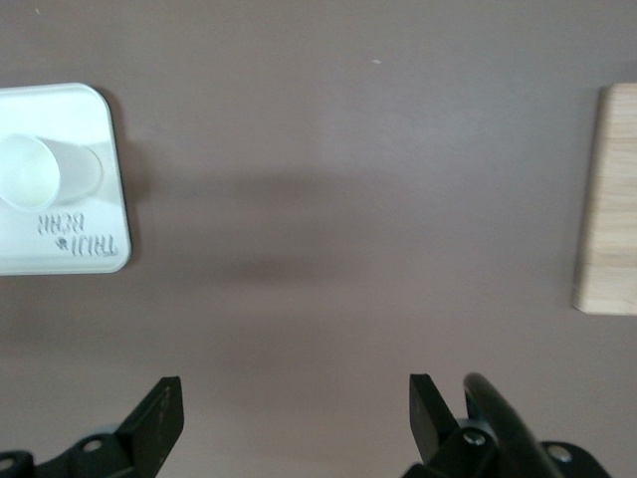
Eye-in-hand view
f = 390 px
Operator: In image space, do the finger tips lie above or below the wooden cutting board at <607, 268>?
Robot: The finger tips appear below the wooden cutting board at <607, 268> in the image.
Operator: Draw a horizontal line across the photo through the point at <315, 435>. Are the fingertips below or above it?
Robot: In the photo, the fingertips are above the point at <315, 435>.
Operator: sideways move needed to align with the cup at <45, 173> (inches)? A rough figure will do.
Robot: That's 11in to the left.
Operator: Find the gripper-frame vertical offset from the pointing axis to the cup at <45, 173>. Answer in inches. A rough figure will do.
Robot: Go 4in up.
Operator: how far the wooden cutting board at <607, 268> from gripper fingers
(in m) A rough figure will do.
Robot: 0.40m, roughly.
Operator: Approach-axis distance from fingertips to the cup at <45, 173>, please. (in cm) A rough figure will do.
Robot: Approx. 27cm.
